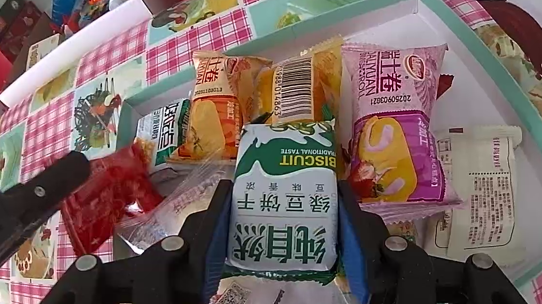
the green pack @ [284, 192] aperture needed ... 0.038 m.
depth at the green pack @ [284, 192] ... 0.104 m.
